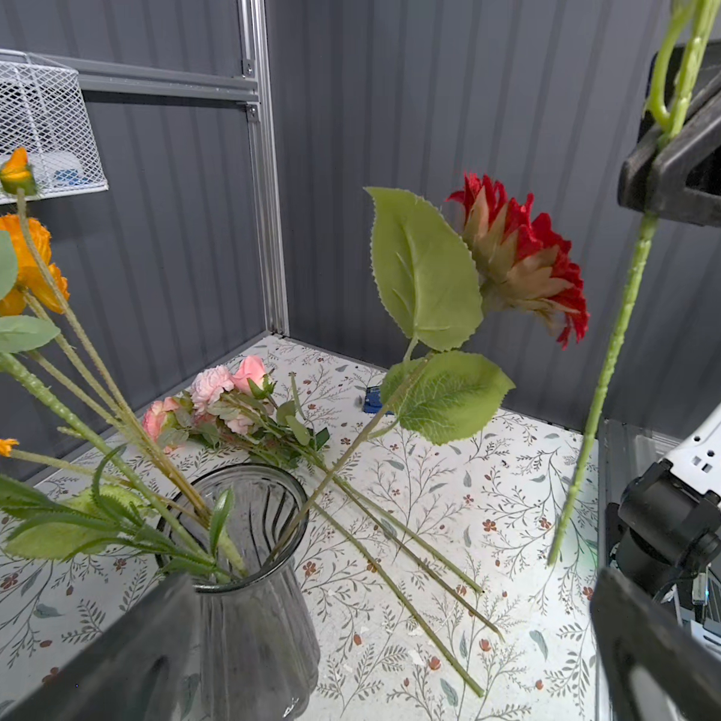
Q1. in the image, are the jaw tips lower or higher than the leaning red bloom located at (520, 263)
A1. Lower

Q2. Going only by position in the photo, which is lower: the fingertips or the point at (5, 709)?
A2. The point at (5, 709)

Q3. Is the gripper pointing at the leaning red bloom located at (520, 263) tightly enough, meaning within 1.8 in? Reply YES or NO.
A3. NO

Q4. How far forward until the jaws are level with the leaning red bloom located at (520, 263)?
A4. About 0.133 m

